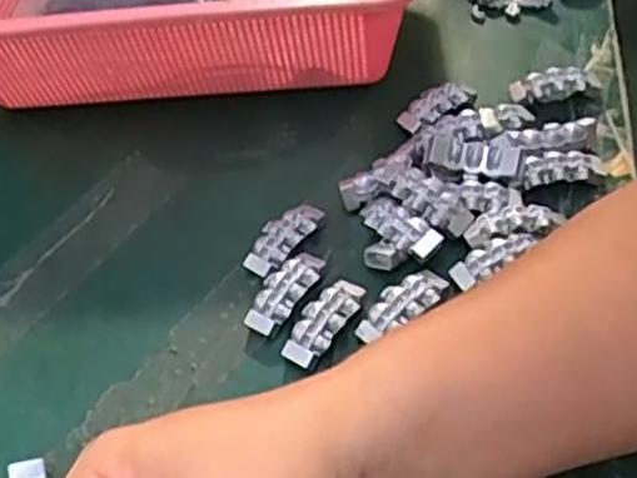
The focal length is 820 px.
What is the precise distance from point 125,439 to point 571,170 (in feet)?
0.891

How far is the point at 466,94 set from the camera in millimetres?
460

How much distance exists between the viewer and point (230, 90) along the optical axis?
48.5 cm

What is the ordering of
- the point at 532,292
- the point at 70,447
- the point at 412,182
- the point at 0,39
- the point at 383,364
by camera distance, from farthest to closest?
1. the point at 0,39
2. the point at 412,182
3. the point at 70,447
4. the point at 532,292
5. the point at 383,364

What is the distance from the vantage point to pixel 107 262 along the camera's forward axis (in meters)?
0.420

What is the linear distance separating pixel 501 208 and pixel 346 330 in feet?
0.325

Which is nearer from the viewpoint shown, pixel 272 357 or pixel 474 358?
pixel 474 358

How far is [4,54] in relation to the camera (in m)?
0.450

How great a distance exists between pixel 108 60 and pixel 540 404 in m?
0.312

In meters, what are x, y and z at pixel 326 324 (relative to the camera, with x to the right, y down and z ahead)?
(0.003, 0.038, 0.364)

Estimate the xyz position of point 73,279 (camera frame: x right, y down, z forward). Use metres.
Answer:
(-0.126, 0.021, 0.415)

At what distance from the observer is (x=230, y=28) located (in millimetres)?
427

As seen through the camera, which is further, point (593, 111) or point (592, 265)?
point (593, 111)

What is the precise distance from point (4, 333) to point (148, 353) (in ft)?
0.252

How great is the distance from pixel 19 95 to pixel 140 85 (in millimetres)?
74

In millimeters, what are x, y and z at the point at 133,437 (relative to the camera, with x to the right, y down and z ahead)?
(-52, 56, 230)

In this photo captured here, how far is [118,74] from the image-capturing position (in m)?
0.471

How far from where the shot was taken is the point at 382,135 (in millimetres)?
467

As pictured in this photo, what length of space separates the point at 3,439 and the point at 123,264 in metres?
0.105

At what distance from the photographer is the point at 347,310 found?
1.217ft

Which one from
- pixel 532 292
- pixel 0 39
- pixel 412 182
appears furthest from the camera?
pixel 0 39

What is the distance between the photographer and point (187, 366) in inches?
14.70

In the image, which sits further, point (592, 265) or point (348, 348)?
point (348, 348)
